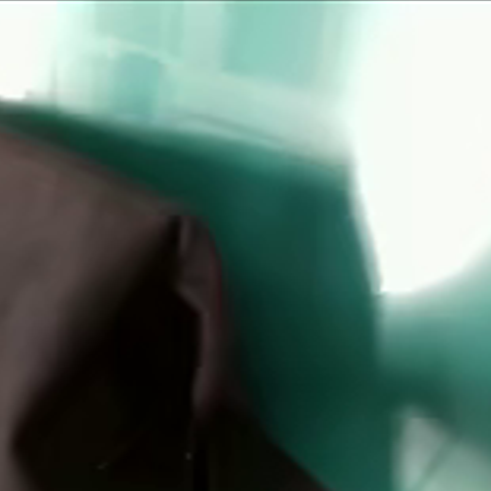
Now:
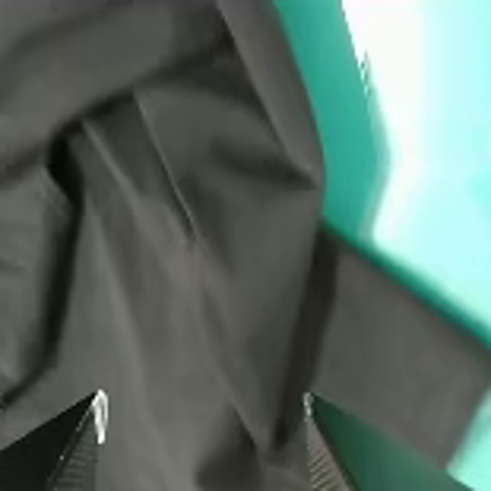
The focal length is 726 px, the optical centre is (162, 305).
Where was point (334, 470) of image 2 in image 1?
on the gripper
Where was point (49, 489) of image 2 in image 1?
on the gripper
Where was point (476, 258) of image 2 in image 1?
out of view
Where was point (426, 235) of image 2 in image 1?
out of view
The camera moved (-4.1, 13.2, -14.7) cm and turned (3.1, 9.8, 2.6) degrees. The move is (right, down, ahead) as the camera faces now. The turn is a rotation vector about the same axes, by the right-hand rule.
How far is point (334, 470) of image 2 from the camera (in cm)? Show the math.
In image 1: it moves with the camera, so can't triangulate
Estimated depth ≈ 15.4 cm
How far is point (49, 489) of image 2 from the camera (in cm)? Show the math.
In image 1: it moves with the camera, so can't triangulate
Estimated depth ≈ 12.6 cm
